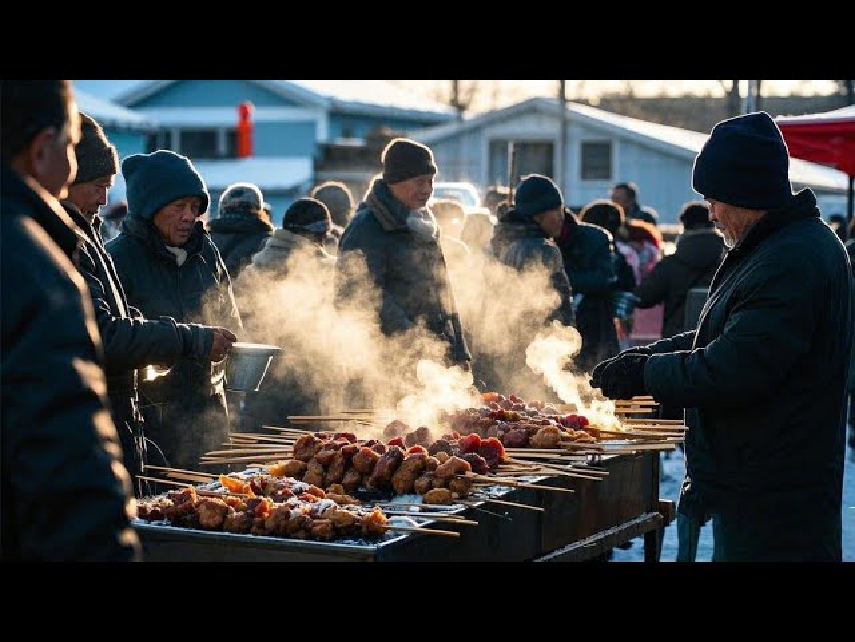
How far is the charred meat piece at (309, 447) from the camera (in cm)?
561.3
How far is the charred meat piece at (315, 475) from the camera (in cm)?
528.9
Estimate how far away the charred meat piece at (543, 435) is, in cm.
596.9
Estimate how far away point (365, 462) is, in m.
5.287
